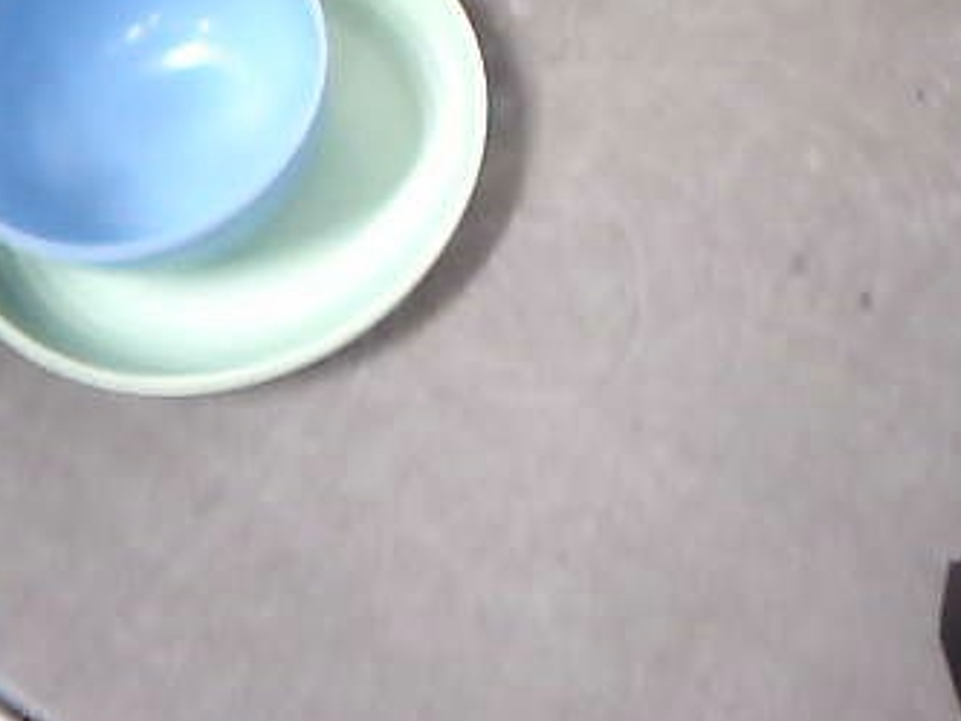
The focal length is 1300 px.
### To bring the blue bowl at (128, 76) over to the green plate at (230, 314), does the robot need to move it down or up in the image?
Down

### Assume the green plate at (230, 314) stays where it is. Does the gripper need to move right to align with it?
No

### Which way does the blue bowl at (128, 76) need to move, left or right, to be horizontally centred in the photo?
Right

